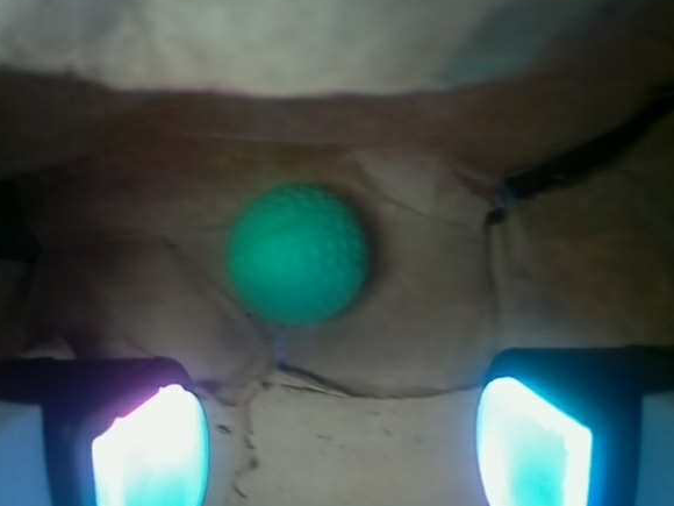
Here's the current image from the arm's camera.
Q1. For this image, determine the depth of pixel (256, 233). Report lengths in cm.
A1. 10.2 centimeters

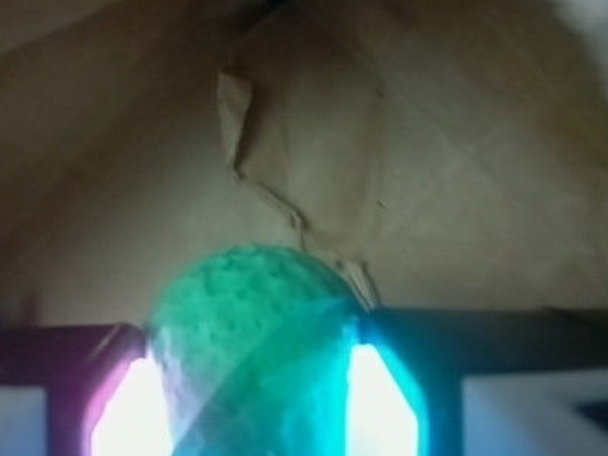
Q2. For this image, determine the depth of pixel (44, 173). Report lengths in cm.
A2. 17.0 centimeters

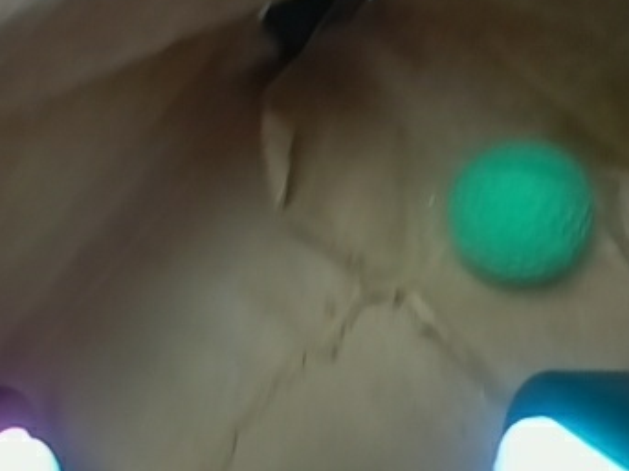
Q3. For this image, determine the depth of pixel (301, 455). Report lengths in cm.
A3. 18.8 centimeters

